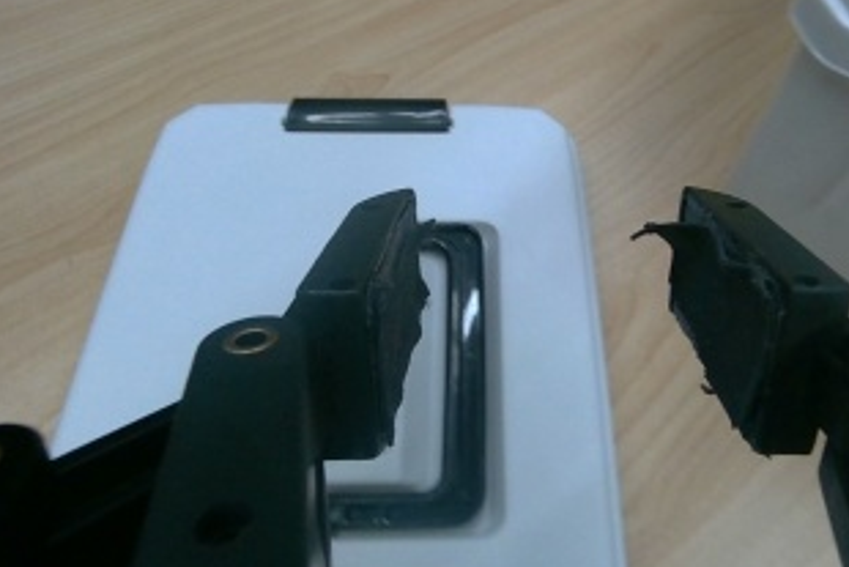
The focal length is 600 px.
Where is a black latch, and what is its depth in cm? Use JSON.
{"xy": [365, 116], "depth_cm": 24.9}
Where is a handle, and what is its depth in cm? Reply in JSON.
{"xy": [466, 335], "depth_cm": 20.6}
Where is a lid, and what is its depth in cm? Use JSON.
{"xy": [242, 212], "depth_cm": 22.7}
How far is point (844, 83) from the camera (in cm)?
16.5
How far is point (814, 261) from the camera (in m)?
0.08
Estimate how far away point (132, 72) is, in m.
0.29
